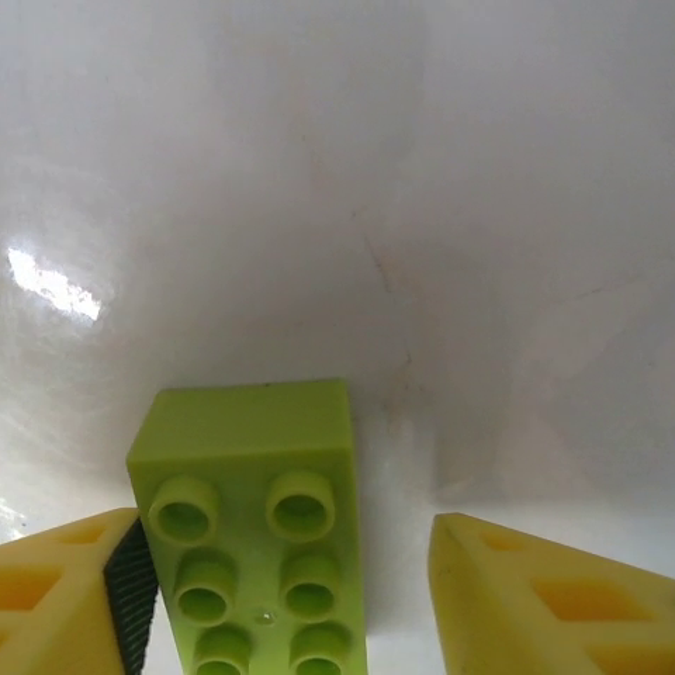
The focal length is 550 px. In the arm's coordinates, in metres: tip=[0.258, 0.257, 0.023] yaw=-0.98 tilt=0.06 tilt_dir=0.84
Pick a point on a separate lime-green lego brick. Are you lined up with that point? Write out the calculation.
Separate lime-green lego brick: at (242, 470)
Where the gripper would land: (293, 535)
Gap right in the picture ≈ -0.006 m
Gap up in the picture ≈ 0.021 m
Picture right, in the arm's axes = (cos(yaw), sin(yaw)) = (cos(-0.98), sin(-0.98)) = (0.557, -0.830)
Picture up, in the arm's axes = (-sin(yaw), cos(yaw)) = (0.830, 0.557)
Move = gap right × picture right + gap up × picture up = -0.006 × (0.557, -0.830) + 0.021 × (0.830, 0.557) = (0.014, 0.017) m
New position = tip + move = (0.258, 0.257) + (0.014, 0.017) = (0.272, 0.274) m
Distance to move = √(0.014² + 0.017²) = 0.022 m
Lined up (within 0.02 m)? 0.022 ≥ 0.02, so no
